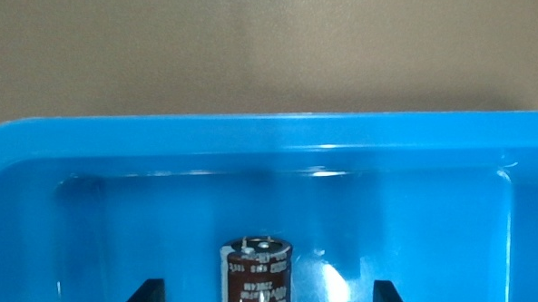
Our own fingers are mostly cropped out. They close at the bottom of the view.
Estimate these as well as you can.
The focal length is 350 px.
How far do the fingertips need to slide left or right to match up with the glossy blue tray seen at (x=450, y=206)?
8.8 cm to the right
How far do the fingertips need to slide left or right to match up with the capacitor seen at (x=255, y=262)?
0.4 cm to the left
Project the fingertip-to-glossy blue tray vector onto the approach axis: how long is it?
~1.0 cm
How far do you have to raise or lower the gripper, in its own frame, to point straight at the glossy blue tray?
4.3 cm up
